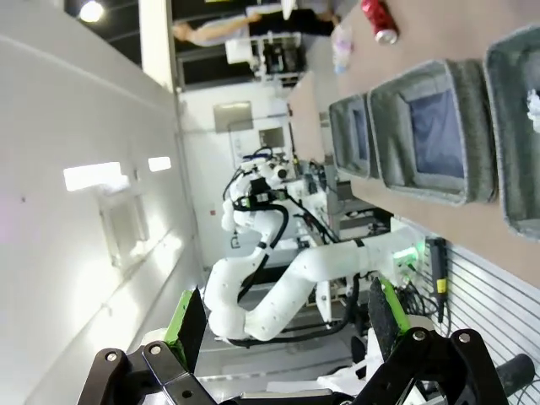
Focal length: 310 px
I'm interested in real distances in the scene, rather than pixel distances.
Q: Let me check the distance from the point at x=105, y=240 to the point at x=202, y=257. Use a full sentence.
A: The point at x=105, y=240 and the point at x=202, y=257 are 12.4 feet apart.
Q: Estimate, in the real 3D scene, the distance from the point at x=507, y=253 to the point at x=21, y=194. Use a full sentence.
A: The 3D distance between the point at x=507, y=253 and the point at x=21, y=194 comes to 7.3 feet.
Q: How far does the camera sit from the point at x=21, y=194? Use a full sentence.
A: From the look of it, the point at x=21, y=194 is 4.9 feet from the camera.
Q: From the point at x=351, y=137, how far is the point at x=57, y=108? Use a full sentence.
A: The 3D distance between the point at x=351, y=137 and the point at x=57, y=108 comes to 7.4 feet.
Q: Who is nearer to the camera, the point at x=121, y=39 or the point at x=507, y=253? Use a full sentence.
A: For the point at x=121, y=39 versus the point at x=507, y=253, closer to the camera is the point at x=507, y=253.
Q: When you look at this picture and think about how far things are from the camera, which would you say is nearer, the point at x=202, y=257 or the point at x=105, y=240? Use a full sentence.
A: Between the point at x=105, y=240 and the point at x=202, y=257, the nearer to the camera turns out to be the point at x=105, y=240.
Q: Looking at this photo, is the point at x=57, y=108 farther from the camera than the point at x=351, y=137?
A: Yes
